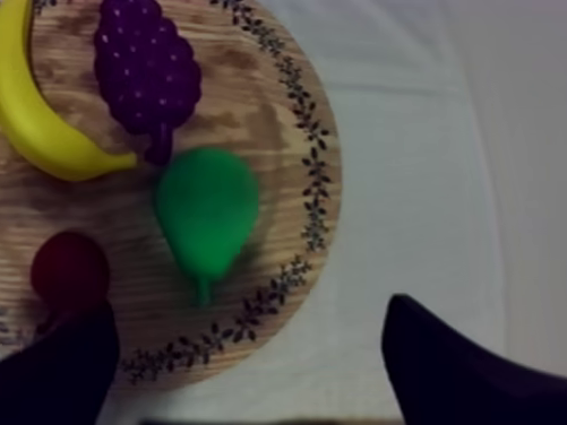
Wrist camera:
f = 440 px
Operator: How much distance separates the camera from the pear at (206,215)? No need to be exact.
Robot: approximately 241 mm
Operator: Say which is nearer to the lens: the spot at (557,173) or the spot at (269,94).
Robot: the spot at (269,94)
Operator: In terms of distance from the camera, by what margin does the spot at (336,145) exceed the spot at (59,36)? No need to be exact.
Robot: approximately 75 mm
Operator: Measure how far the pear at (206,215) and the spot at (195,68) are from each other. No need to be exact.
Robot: approximately 93 mm
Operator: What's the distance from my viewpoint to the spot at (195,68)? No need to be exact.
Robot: approximately 257 mm
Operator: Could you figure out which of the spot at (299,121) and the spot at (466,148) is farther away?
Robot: the spot at (466,148)
